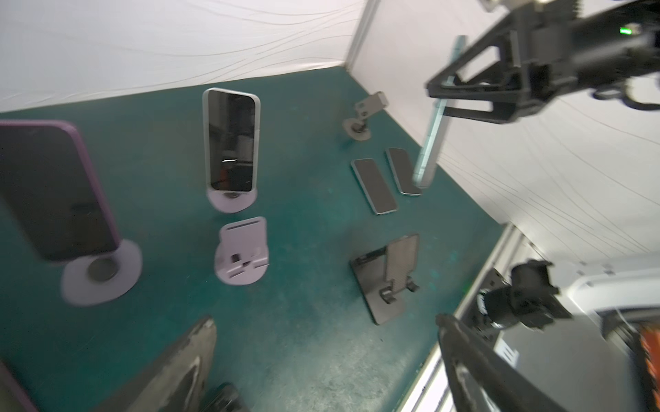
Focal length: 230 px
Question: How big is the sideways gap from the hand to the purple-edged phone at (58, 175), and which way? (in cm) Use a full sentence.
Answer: The lateral move that lines the hand up with the purple-edged phone at (58, 175) is 25.9 cm to the left.

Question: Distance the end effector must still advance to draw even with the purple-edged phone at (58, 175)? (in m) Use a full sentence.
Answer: The purple-edged phone at (58, 175) lies ahead of the gripper tips, along the gripper axis, by 0.146 m.

